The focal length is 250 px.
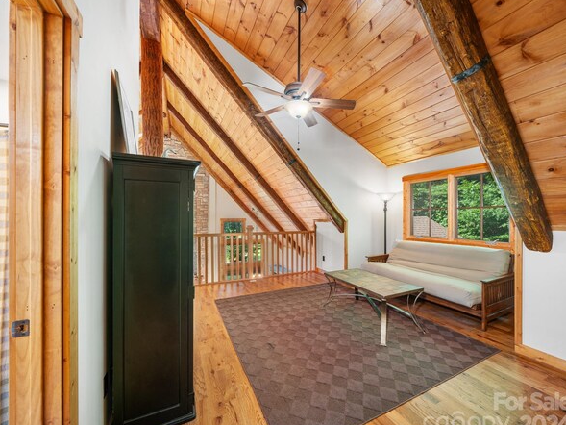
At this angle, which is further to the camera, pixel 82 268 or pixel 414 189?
pixel 414 189

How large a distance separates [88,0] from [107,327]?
1.59 m

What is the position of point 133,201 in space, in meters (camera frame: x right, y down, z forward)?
(-0.82, -0.06, 1.40)

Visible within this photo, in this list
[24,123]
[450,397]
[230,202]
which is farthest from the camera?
[230,202]

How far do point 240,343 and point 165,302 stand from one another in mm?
1209

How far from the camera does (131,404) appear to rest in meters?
1.39

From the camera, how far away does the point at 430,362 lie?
2.04 m

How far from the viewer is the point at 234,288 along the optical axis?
4178mm

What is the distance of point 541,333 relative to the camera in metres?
2.09

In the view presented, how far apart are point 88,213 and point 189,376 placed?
1114mm

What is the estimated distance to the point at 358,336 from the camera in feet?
8.22

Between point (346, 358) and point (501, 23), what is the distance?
2.51 meters

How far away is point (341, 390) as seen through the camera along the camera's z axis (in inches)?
67.9

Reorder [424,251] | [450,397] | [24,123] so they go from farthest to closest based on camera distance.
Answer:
1. [424,251]
2. [450,397]
3. [24,123]

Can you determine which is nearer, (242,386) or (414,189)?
(242,386)

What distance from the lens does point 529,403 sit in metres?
1.60

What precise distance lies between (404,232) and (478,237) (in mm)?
1161

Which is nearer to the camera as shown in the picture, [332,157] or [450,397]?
[450,397]

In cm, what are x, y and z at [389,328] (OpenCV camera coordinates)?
(114, 124, 266)

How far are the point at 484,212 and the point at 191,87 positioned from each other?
4.97 m

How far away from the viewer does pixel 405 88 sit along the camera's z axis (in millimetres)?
2978

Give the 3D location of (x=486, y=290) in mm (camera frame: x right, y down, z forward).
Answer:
(2156, 831, 2632)

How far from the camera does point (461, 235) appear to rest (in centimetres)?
383
